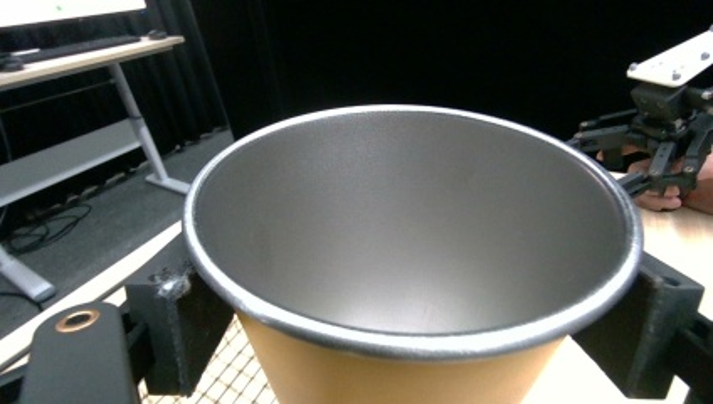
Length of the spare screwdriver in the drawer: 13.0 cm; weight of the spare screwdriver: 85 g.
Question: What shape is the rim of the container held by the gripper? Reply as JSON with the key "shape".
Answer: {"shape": "round"}

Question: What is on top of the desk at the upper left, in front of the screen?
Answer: A keyboard

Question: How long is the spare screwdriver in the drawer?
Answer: 13.0 cm

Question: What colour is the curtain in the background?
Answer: Black

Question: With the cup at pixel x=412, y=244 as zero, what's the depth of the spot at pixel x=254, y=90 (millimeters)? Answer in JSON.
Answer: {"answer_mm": 1244}

